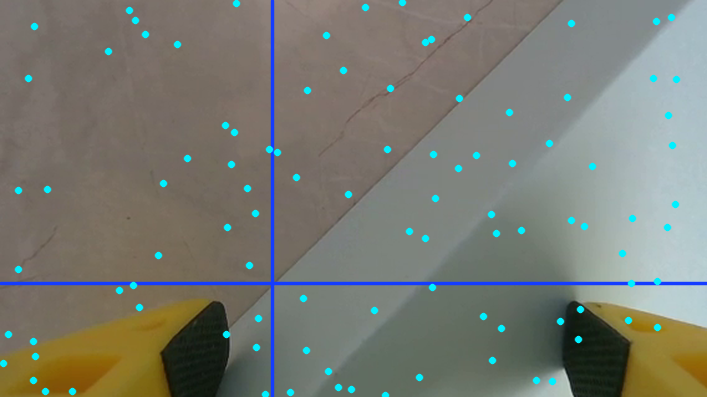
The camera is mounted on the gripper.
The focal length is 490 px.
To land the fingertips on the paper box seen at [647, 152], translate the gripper 4.6 cm to the right, 3.1 cm up and 1.1 cm forward.
